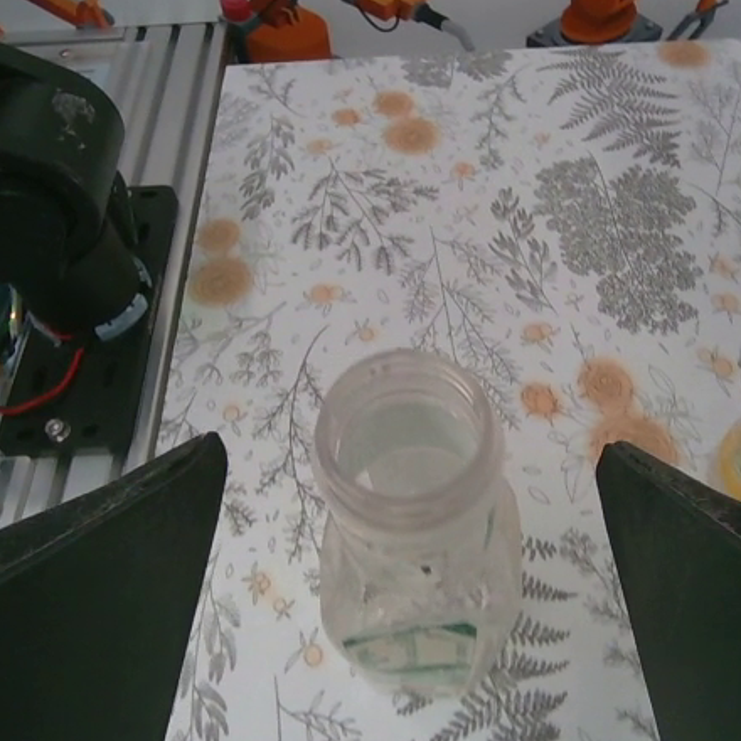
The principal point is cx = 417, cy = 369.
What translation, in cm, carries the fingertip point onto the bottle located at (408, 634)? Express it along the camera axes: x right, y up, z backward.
[-0.1, -5.7, -4.2]
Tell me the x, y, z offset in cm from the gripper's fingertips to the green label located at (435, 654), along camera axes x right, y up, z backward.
[0.7, -7.0, -5.8]
